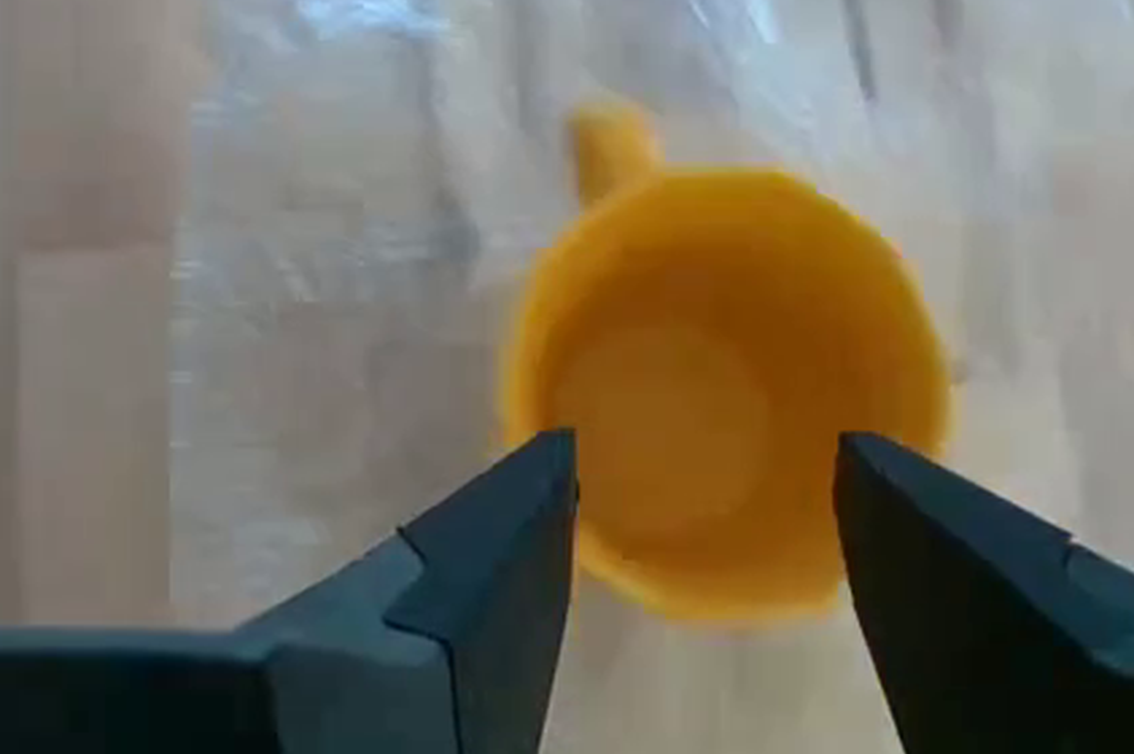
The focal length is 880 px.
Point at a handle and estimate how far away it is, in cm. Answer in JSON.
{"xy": [612, 138], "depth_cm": 28.4}
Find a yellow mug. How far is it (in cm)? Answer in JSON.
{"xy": [744, 378], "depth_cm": 25.1}
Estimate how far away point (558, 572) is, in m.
0.090
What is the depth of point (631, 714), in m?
0.247
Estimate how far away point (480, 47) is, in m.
0.286
